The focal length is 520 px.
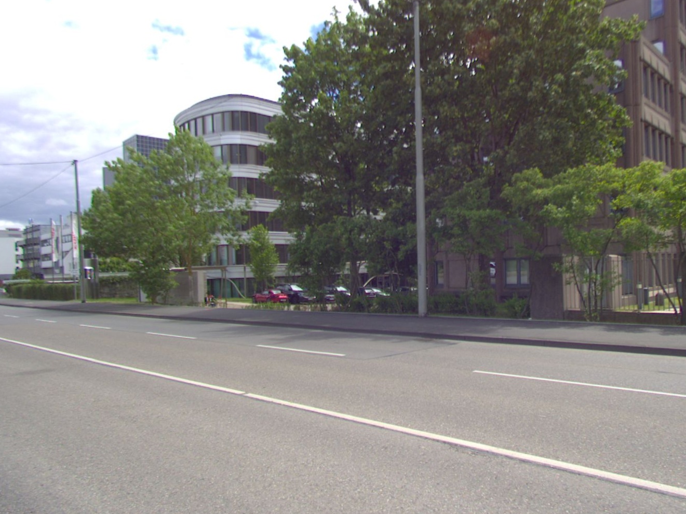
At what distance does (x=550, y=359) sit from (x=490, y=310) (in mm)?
9800

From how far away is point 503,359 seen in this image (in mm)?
9271

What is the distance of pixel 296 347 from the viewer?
12.0 metres

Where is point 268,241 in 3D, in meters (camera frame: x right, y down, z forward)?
(-6.81, -1.34, 48.90)

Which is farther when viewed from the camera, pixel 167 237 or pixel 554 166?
pixel 167 237

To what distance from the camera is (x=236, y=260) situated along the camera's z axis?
5665 cm

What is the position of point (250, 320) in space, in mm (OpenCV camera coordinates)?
(-3340, 2273, 19248)

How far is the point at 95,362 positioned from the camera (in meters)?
10.6

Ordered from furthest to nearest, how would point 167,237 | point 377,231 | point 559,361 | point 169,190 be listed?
point 169,190 > point 167,237 > point 377,231 > point 559,361

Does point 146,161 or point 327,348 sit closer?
point 327,348

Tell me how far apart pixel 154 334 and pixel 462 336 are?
380 inches

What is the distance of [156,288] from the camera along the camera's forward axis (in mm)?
34837

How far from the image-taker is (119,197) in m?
32.9

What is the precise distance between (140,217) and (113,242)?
366 cm

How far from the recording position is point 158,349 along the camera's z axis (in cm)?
1246

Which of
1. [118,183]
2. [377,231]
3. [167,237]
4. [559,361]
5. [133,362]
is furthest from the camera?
[118,183]

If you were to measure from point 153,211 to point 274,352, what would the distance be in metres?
25.8

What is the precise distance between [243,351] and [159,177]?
25.7 meters

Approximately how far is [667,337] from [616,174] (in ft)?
16.7

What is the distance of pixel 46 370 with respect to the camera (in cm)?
999

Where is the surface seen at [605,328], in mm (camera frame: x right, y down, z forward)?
(6260, 1662, 11776)

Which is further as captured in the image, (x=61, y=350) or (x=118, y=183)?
(x=118, y=183)

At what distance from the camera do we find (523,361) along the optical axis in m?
8.81
